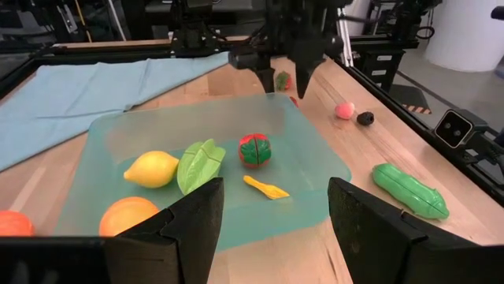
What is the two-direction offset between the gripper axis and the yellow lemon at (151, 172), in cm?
12.7 centimeters left; 7.2 centimeters down
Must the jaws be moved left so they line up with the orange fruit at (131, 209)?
Yep
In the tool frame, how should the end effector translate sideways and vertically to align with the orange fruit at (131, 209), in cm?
11.8 centimeters left; 7.4 centimeters down
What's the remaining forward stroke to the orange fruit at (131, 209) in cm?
Approx. 9.3 centimeters
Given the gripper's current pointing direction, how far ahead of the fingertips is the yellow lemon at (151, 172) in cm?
Approx. 16.3 centimeters
